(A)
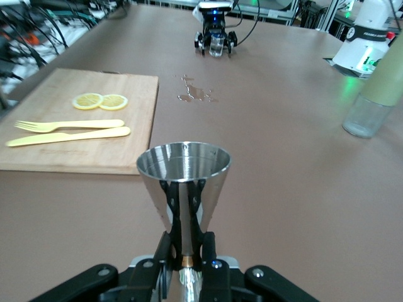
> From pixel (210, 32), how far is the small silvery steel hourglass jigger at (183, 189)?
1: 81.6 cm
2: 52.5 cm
1
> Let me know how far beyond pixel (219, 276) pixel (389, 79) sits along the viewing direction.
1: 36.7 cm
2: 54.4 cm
1
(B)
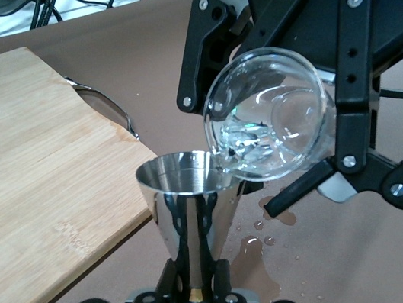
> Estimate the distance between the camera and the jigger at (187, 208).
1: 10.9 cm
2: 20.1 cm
1
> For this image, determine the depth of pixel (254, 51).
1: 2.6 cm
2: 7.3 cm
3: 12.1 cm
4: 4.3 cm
3
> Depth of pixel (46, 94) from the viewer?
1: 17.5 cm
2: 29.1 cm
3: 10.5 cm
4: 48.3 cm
2
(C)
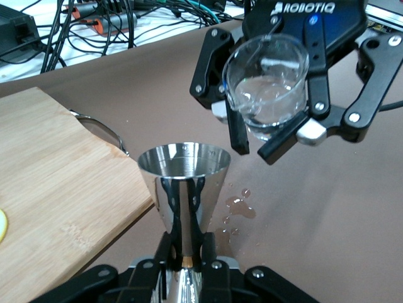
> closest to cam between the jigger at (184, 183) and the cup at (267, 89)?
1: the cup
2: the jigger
2
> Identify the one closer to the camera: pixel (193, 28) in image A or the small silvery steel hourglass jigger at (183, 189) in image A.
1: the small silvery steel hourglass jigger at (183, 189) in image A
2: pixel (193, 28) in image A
1
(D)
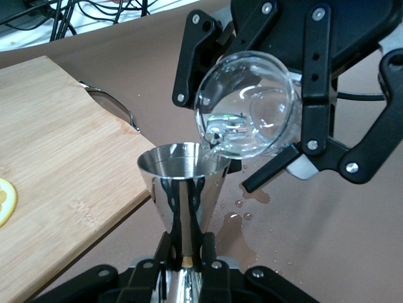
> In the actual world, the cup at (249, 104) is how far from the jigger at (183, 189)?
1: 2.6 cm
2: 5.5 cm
2
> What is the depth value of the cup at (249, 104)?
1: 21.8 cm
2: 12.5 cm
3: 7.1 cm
2
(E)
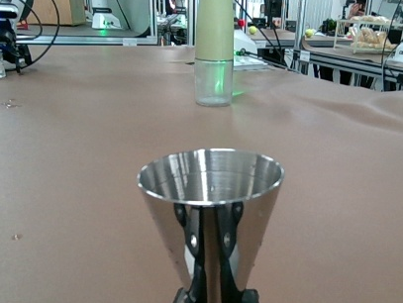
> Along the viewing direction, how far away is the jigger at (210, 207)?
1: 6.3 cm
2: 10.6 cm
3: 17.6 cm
2
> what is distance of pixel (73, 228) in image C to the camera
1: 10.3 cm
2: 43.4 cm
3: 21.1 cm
3
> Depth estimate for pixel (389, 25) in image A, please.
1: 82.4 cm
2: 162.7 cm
1
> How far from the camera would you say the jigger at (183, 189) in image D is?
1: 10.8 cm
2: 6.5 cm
1
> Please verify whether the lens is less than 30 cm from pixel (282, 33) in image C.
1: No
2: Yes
2
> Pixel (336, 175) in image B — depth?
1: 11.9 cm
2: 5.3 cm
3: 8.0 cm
1
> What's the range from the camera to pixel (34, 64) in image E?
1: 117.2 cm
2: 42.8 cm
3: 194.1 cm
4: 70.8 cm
1
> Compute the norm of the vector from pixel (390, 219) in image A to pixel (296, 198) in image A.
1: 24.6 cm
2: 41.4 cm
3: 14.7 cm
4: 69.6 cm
3
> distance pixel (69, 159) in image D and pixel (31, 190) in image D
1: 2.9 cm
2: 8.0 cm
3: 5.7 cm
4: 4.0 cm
4
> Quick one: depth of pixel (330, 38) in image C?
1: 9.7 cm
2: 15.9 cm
2
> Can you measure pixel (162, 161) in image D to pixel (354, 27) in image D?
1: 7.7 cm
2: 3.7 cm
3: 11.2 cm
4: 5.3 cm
3
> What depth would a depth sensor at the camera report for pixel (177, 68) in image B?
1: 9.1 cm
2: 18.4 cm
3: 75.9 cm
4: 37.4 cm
4
